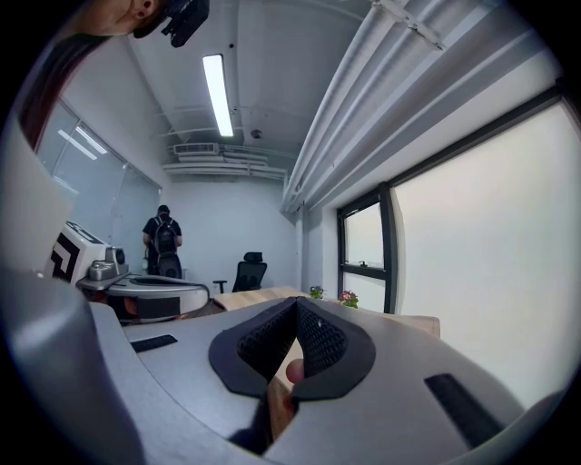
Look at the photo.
**Question:** I'm trying to tell which is farther from the camera, the surface at [382, 271] or the surface at [308, 279].
**Answer:** the surface at [308, 279]

**Question:** I'm trying to tell which is farther from the camera, the surface at [300, 150] or the surface at [260, 275].
**Answer:** the surface at [300, 150]

**Question:** I'm trying to tell which is farther from the camera, the surface at [255, 219] or the surface at [415, 188].
**Answer:** the surface at [255, 219]

**Question:** how far away is the surface at [270, 143] from the camera in this shot
Roughly is fine.
**Answer:** 2.6 meters

**Question:** how far apart the surface at [308, 279] and the surface at [300, 150]
Roughly is fine.
**Answer:** 2.7 meters

**Question:** How far off is the surface at [270, 143] from the surface at [415, 188]? Roughly is fine.
**Answer:** 2.7 meters

